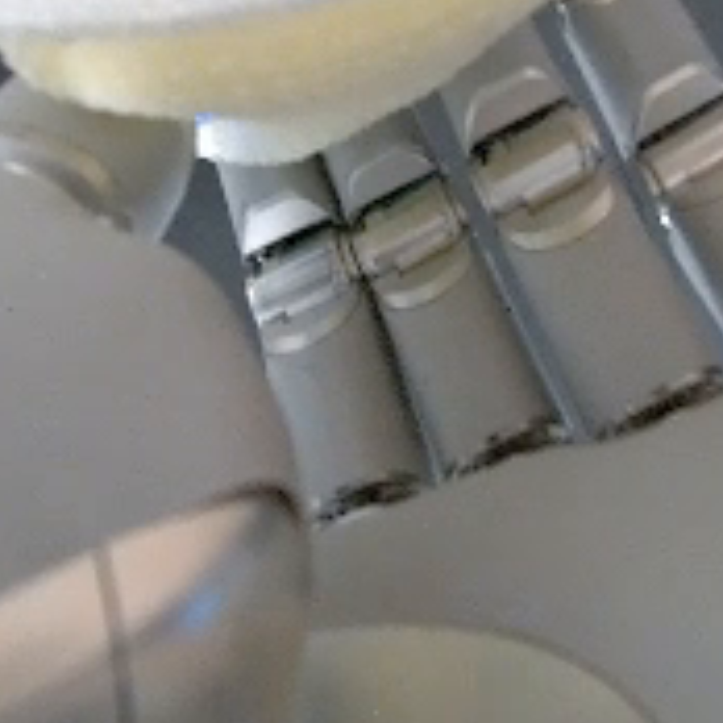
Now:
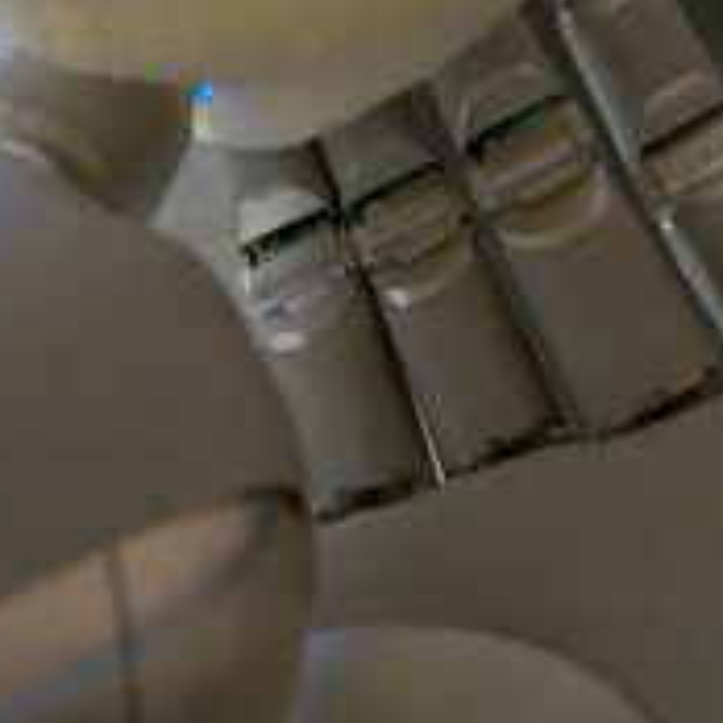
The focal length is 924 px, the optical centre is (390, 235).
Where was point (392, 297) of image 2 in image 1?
moved
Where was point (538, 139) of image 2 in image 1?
moved
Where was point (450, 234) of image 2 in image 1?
moved
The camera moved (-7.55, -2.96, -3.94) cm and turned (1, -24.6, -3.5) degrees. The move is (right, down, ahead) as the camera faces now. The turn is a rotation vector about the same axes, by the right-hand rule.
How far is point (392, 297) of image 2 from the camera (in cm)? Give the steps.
Match in image 1: it moved, so can't triangulate
Depth ≈ 10.8 cm
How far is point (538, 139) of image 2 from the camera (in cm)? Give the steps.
Match in image 1: it moved, so can't triangulate
Depth ≈ 10.5 cm
